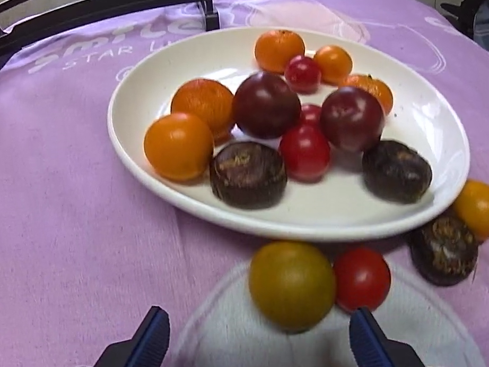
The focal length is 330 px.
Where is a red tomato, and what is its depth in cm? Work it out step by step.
Position in the image: (305, 150)
Edge pixels: (297, 126), (315, 180)
Span in the image = √((315 − 297)² + (180 − 126)²) = 57 px
Actual span ≈ 3.3 cm
Depth = focal length × actual span / span in the image = 330 × 3.3 / 57 = 19.1 cm
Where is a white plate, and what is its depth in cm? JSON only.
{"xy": [335, 208], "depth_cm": 18.2}
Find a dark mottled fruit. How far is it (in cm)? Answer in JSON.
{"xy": [396, 174], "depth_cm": 16.8}
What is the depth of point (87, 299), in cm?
15.2
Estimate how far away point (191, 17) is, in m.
0.38
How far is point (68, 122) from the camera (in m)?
0.24
